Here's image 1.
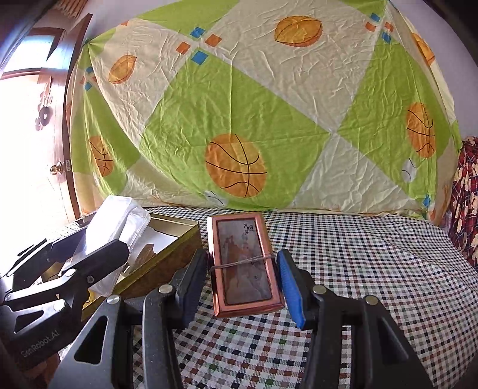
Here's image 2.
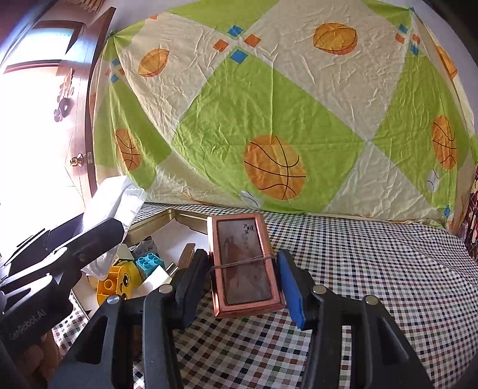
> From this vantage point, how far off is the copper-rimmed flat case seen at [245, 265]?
Estimated at 11.0 cm.
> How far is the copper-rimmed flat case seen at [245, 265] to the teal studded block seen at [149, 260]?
I get 17.4 cm.
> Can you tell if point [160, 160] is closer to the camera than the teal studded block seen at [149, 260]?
no
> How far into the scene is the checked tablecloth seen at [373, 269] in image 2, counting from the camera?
23.7 cm or so.
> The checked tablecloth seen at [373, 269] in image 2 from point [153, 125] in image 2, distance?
Just about 68.9 cm.
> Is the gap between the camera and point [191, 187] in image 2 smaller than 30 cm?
no
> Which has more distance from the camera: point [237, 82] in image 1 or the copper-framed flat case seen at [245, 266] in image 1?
Point [237, 82] in image 1 is further away.
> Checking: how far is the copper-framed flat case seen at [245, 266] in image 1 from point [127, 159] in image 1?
My estimate is 58.8 cm.
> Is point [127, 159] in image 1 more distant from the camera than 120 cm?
no
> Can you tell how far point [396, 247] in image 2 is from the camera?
Around 28.3 cm.
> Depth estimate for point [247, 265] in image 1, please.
Point [247, 265] in image 1 sits about 11.0 cm away.
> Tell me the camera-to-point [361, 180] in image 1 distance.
Roughly 38.4 cm.
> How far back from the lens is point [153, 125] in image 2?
51.5 cm from the camera.
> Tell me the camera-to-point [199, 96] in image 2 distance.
That's 42.5 cm.
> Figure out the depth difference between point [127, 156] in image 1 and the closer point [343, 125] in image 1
15.5 cm.
